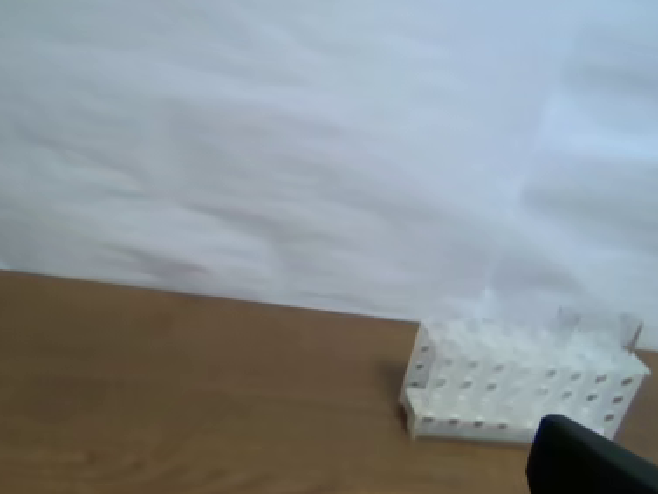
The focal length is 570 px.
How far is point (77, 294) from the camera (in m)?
0.62
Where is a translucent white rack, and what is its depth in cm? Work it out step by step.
Position in the image: (496, 374)
Edges: (408, 376), (638, 387)
Size in pixels = √((638 - 408)² + (387 - 376)²) = 230 px
True size ≈ 18.8 cm
Distance from the camera = focal length × true size / size in pixels = 570 × 18.8 / 230 = 46.6 cm
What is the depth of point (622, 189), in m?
0.60
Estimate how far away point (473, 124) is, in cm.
57.9
